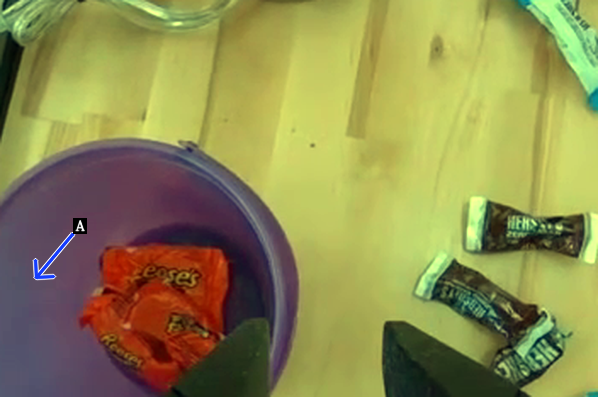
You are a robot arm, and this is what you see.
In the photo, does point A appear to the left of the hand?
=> Yes.
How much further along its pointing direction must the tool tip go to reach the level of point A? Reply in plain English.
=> That'd be 163mm.
